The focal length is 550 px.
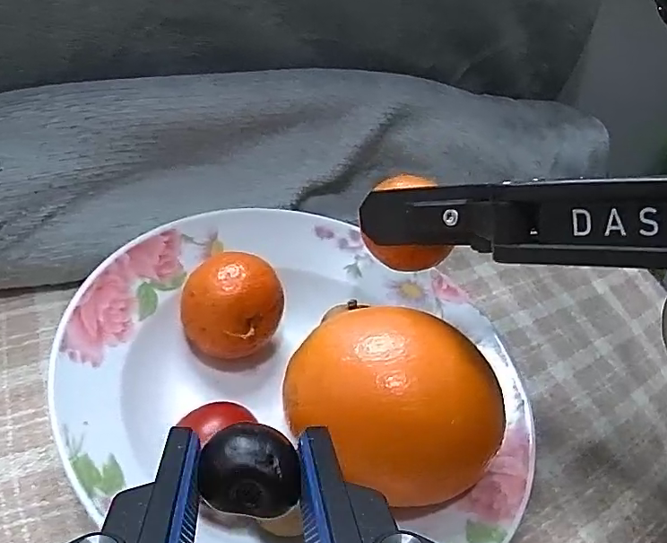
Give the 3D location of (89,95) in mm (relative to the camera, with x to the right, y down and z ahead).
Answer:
(-104, -79, 216)

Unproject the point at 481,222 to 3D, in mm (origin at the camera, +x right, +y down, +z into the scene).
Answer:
(39, -13, 142)

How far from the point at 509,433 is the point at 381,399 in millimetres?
73

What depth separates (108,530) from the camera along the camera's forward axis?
0.079 m

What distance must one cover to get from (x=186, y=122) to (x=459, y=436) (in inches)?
7.02

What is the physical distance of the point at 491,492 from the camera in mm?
181

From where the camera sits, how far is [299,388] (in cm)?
16.9

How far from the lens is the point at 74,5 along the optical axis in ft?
0.657

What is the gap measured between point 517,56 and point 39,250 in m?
0.332

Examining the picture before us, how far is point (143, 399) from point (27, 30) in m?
0.165

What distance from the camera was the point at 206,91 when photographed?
0.246 meters

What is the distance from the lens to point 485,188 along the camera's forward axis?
146 mm

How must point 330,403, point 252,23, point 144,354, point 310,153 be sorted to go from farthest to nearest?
point 310,153 → point 252,23 → point 144,354 → point 330,403

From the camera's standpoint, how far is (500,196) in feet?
0.410

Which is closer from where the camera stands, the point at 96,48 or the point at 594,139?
the point at 96,48

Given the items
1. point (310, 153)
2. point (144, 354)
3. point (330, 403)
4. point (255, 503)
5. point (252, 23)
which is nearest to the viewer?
point (255, 503)

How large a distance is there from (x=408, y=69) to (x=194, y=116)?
0.484 feet

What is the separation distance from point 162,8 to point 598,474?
299mm

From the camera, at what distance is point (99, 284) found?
0.631 feet

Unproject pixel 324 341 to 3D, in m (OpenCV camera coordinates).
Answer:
(-0.003, 0.022, 0.172)

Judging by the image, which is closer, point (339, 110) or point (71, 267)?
point (71, 267)

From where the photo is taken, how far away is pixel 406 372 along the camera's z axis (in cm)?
16.0

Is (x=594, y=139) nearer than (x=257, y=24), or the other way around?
(x=257, y=24)
